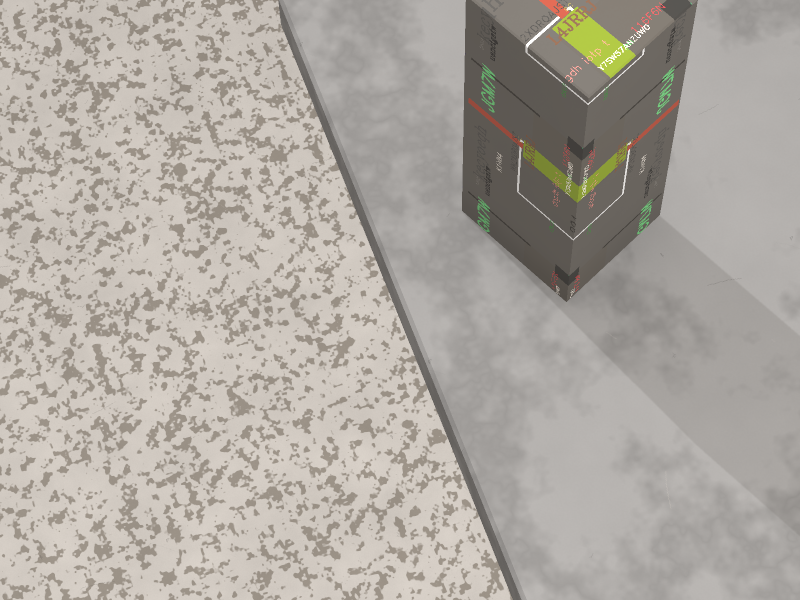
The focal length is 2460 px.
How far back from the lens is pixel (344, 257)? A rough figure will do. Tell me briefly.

207 cm from the camera.

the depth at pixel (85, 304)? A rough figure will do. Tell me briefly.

Maybe 206 cm.

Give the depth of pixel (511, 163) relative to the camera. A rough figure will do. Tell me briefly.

114 cm or so.

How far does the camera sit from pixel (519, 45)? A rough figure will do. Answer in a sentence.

That's 104 cm.

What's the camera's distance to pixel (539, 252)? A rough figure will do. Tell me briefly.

Roughly 119 cm from the viewpoint.

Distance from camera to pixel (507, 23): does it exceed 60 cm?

yes

